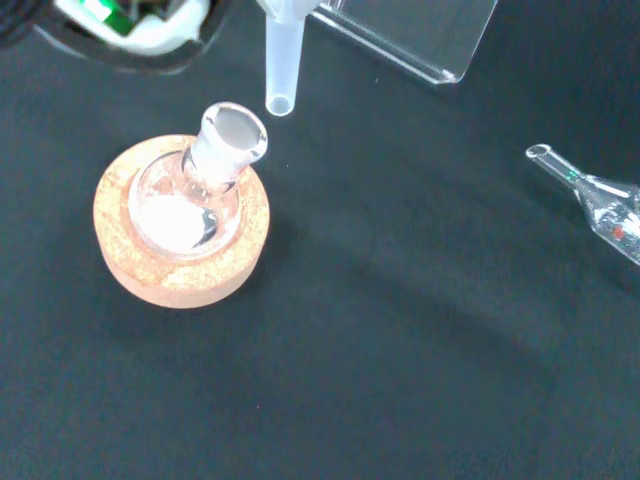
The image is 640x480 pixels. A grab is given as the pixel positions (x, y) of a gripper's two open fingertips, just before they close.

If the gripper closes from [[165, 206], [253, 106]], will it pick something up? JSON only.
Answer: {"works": true}

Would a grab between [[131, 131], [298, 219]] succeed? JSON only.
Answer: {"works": true}

